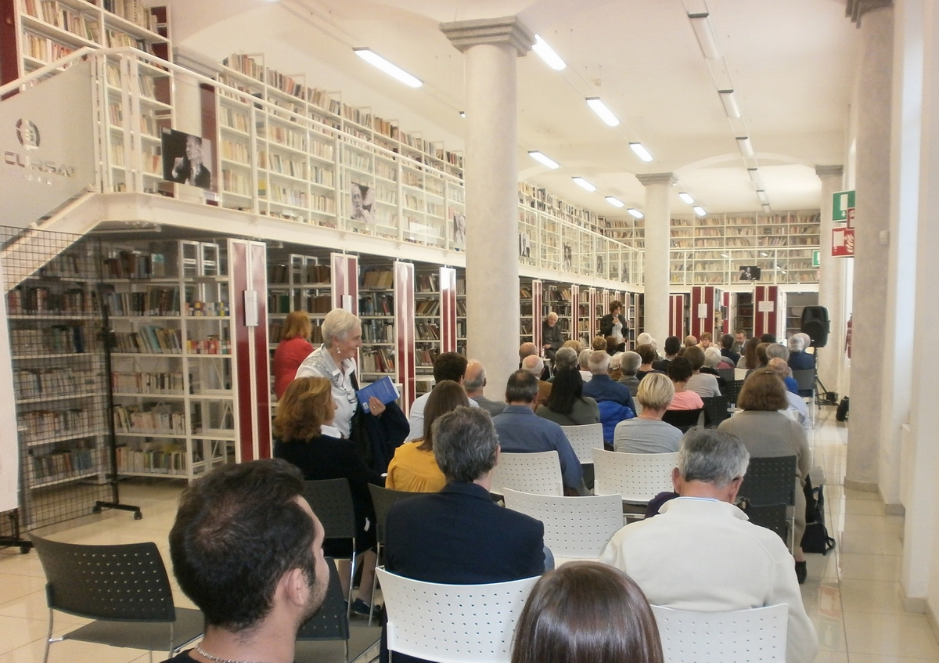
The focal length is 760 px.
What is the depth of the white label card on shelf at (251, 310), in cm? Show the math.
Opposite edges: (250, 289), (252, 326)
Real size ≈ 32.2 cm
Size in the image = √((252 − 250)² + (326 − 289)²) = 37 px
Depth = focal length × real size / size in the image = 760 × 32.2 / 37 = 661.4 cm
